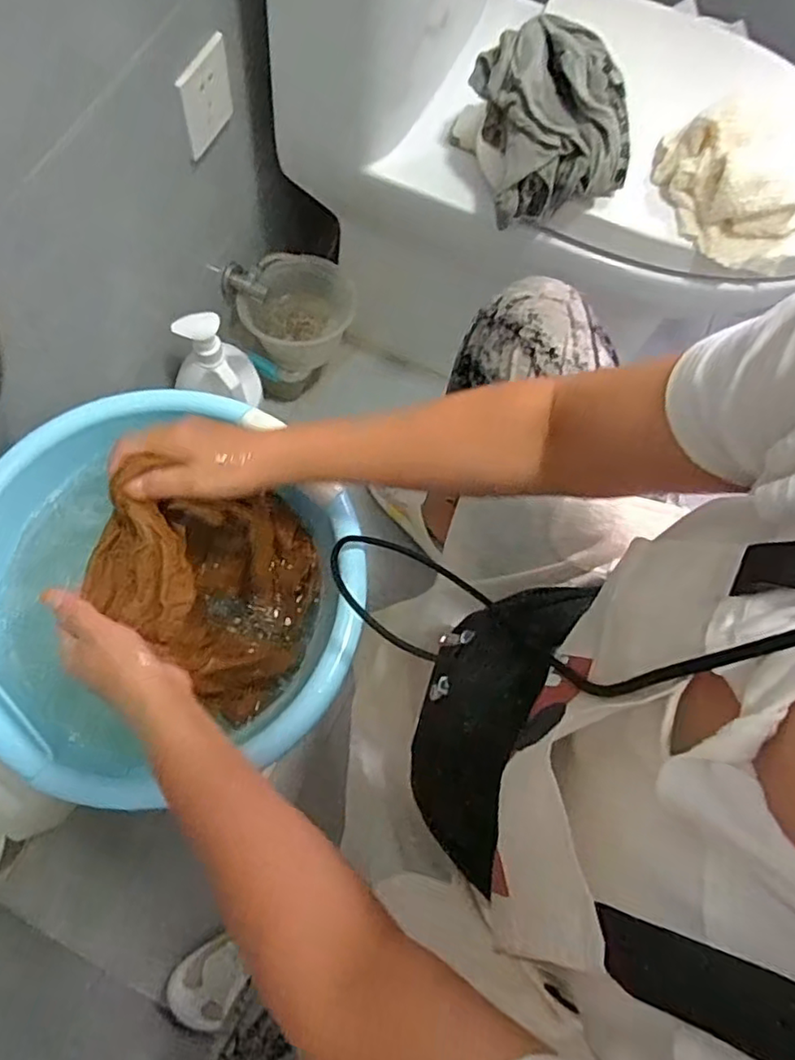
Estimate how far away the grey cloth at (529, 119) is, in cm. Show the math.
Edge pixels: (541, 12), (541, 223)
True size ≈ 23.1 cm
Apparent size = 223 − 12 = 211 px
Focal length ≈ 620 px
Depth = focal length × true size / apparent size = 620 × 23.1 / 211 = 67.9 cm
